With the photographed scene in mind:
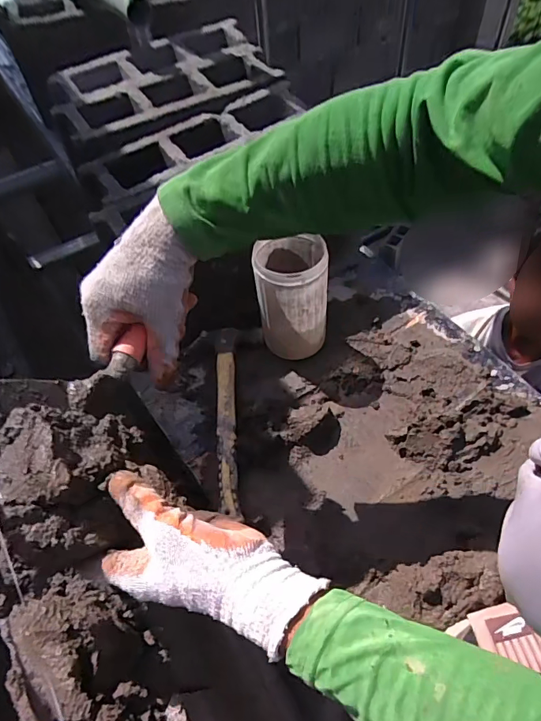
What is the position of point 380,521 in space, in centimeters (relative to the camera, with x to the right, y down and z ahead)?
(15.1, 22.1, 56.7)

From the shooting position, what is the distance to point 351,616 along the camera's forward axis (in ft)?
0.855

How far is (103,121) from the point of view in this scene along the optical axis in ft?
2.749

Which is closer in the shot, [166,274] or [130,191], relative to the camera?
[166,274]

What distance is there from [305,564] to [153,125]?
0.737 metres

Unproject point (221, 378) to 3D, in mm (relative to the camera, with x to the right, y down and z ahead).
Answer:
(-73, 37, 712)

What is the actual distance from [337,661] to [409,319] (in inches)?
24.62

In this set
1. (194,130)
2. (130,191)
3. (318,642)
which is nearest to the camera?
(318,642)

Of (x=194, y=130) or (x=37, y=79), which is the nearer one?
(x=194, y=130)

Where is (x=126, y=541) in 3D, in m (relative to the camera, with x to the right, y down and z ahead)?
(-0.115, 0.148, 0.343)

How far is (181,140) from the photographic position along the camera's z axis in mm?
822

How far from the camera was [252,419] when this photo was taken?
66.6 centimetres

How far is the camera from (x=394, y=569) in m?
0.514

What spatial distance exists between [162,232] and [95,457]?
18.7 centimetres

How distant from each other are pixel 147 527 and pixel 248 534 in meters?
0.073

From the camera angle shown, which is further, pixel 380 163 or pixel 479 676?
pixel 380 163

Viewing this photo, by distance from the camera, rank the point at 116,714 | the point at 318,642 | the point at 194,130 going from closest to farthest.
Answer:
1. the point at 318,642
2. the point at 116,714
3. the point at 194,130

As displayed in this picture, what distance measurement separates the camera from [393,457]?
0.623m

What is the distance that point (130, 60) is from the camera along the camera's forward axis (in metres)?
0.973

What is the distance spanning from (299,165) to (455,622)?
496 mm

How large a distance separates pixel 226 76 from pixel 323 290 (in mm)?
482

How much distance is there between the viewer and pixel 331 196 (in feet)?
1.226

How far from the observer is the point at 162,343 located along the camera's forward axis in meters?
0.419
